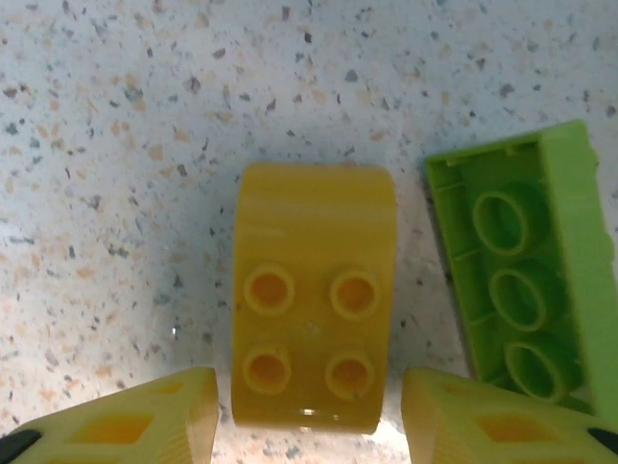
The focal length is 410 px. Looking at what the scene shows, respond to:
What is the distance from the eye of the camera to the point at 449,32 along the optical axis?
0.296ft

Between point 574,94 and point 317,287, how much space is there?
7.2 centimetres

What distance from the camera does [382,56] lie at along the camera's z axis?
91mm

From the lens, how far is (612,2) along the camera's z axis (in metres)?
0.089

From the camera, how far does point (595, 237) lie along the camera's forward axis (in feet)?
0.243

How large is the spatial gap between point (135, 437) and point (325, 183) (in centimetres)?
5.9

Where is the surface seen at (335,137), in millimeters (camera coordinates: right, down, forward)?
(6, -22, 94)

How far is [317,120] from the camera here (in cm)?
9.4

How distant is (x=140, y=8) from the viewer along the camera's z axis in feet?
0.297

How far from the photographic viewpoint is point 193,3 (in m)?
0.090

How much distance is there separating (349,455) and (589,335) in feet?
0.211

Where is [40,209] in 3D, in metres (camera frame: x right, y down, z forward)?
(-0.065, -0.005, 0.098)

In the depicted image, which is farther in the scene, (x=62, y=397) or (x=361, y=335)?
(x=62, y=397)

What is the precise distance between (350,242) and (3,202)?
3.34 inches

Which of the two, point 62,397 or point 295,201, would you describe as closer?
point 295,201

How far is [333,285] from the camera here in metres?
0.078

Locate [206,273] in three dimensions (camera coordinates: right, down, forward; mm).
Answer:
(-25, 10, 99)

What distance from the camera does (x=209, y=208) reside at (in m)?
0.097

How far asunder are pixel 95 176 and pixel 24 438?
5.8cm

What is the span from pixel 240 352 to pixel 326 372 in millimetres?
18
